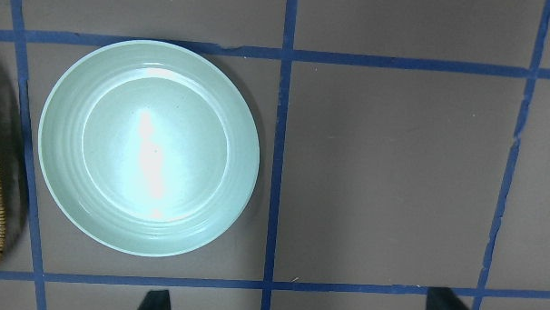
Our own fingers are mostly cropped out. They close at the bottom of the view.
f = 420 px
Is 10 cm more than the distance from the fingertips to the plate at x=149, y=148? no
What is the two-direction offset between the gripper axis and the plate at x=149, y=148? 12.9 cm to the left, 3.1 cm up
